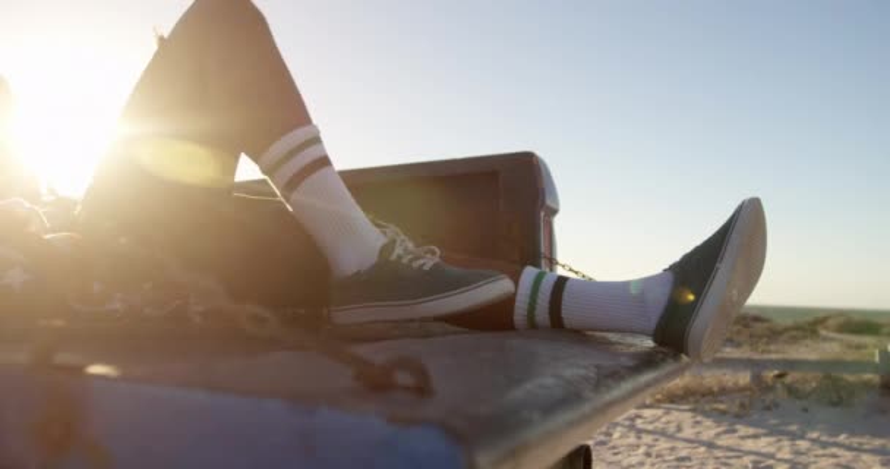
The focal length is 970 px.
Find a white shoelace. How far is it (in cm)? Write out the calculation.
Pixel: (409, 248)
Opposite edges: (374, 222), (435, 264)
Apparent size = √((435 − 374)² + (264 − 222)²) = 74 px
Physical size ≈ 11.4 cm
Depth = focal length × physical size ÷ apparent size = 970 × 11.4 ÷ 74 = 149.4 cm
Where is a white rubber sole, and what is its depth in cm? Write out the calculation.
Pixel: (428, 304)
Opposite edges: (331, 320), (514, 289)
Apparent size = √((514 − 331)² + (320 − 289)²) = 186 px
Physical size ≈ 27.1 cm
Depth = focal length × physical size ÷ apparent size = 970 × 27.1 ÷ 186 = 141.3 cm
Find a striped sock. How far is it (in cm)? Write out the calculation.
Pixel: (590, 302)
Opposite edges: (515, 302), (666, 304)
Apparent size = √((666 − 515)² + (304 − 302)²) = 151 px
Physical size ≈ 24.1 cm
Depth = focal length × physical size ÷ apparent size = 970 × 24.1 ÷ 151 = 154.8 cm
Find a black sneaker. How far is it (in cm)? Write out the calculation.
Pixel: (413, 286)
Opposite edges: (331, 292), (511, 280)
Apparent size = √((511 − 331)² + (292 − 280)²) = 180 px
Physical size ≈ 26.6 cm
Depth = focal length × physical size ÷ apparent size = 970 × 26.6 ÷ 180 = 143.3 cm
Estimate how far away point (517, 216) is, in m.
2.040
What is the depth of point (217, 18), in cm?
153.0
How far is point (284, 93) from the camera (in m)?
1.460
